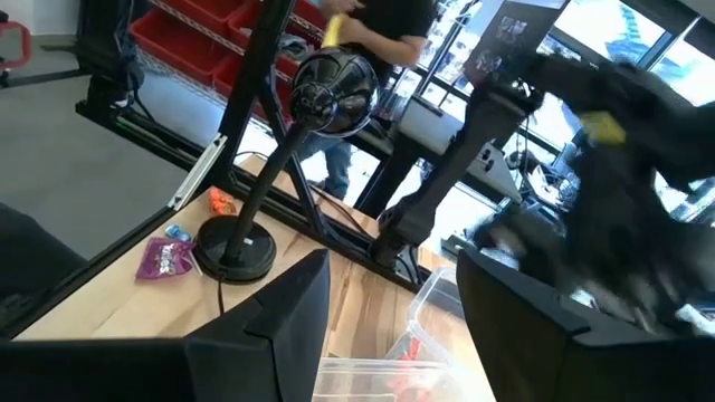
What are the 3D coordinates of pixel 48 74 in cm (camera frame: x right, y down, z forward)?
(-182.7, -73.3, 206.9)

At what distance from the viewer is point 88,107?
2.154 feet

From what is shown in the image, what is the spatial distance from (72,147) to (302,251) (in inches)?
67.21

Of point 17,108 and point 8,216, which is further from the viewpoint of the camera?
point 17,108

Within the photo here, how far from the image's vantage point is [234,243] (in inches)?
20.31

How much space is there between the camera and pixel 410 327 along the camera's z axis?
0.45 meters

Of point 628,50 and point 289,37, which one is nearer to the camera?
point 289,37

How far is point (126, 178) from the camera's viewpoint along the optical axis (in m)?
1.75

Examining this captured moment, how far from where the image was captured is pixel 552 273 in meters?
0.22

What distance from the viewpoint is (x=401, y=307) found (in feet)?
2.23

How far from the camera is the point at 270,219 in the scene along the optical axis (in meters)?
0.69

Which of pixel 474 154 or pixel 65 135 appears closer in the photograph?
pixel 474 154

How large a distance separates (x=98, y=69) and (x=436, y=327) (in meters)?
0.76

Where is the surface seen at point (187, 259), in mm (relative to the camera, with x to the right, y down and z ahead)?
(-255, 84, 517)

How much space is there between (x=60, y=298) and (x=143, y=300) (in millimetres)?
81

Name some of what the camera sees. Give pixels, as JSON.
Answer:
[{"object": "person", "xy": [369, 46]}]

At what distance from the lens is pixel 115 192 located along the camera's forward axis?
163.7cm

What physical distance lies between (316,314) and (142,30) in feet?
8.97
